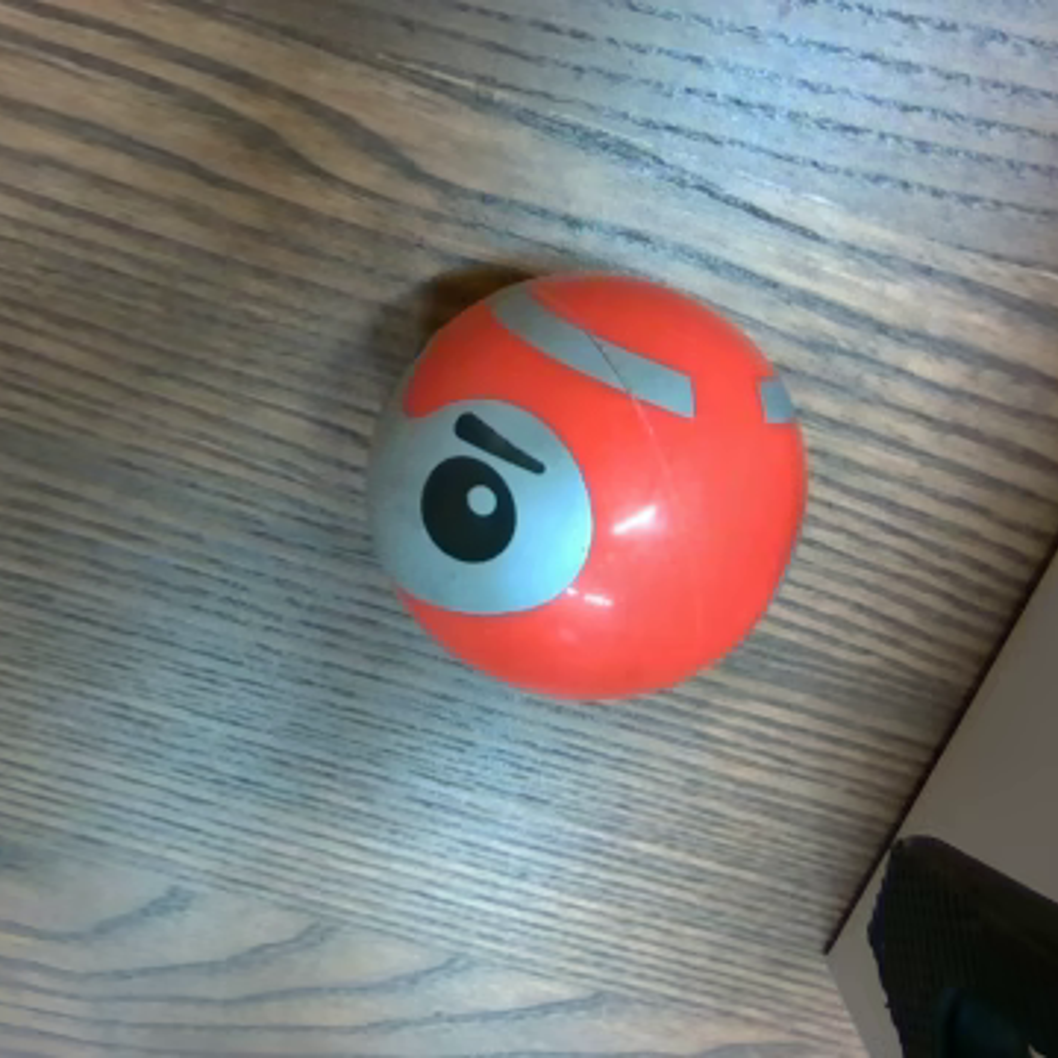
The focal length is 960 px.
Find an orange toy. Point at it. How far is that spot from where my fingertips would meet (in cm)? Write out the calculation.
Where the fingertips would meet: pixel (408, 869), depth ~ 9.5 cm
Orange toy: pixel (586, 468), depth ~ 10.7 cm
Forward = object depth - fingertip depth = 10.7 - 9.5 = 1.2 cm
Right of the fingertips ~ 2.0 cm
Down from the fingertips ~ -4.1 cm
Distance = sqrt(forward**2 + right**2 + down**2) = sqrt(1.2**2 + 2.0**2 + (-4.1)**2) = 4.7 cm
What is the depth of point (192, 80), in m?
0.144
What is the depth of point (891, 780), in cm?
18.6
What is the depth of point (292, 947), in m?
0.206
